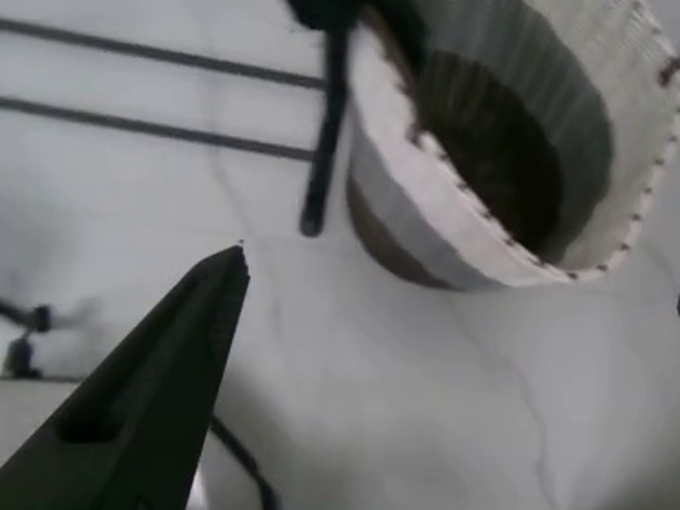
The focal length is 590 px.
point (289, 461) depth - 90.2 centimetres
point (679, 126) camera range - 57.5 centimetres
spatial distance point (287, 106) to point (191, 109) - 16.3 centimetres
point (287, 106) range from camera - 107.5 centimetres
